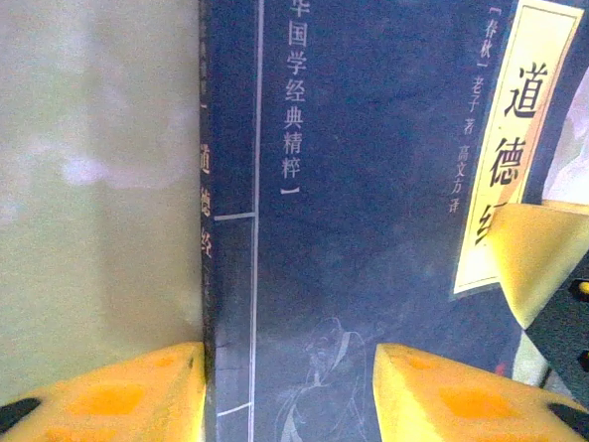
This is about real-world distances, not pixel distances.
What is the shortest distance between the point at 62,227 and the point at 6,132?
19 mm

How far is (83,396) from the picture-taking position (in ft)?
0.22

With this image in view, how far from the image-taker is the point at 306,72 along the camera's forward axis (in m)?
0.08

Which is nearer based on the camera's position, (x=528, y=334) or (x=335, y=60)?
(x=335, y=60)

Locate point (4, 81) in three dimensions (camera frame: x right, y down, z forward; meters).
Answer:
(-0.046, -0.022, 0.060)

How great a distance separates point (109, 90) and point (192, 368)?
0.188 feet

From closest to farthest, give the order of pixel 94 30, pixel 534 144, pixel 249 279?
pixel 94 30 → pixel 249 279 → pixel 534 144

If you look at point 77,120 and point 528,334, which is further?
point 528,334

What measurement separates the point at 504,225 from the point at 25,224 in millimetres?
128

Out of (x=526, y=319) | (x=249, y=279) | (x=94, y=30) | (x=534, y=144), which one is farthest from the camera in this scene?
(x=534, y=144)

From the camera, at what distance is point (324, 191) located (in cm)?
9.1

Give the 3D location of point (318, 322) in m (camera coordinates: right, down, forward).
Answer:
(0.006, 0.026, 0.103)

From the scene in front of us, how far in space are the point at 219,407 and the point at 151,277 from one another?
0.04 m

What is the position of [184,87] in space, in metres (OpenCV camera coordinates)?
(-0.022, -0.026, 0.076)

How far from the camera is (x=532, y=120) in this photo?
12.6 centimetres

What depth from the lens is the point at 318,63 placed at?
0.262 ft

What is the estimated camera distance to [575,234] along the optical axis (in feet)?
0.33

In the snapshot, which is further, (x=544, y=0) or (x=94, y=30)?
(x=544, y=0)

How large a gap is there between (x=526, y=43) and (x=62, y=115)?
0.12 m

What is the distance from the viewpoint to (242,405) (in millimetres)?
99

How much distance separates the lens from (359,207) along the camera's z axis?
98 millimetres

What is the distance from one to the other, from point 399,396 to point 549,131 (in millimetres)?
110

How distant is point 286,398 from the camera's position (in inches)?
4.17
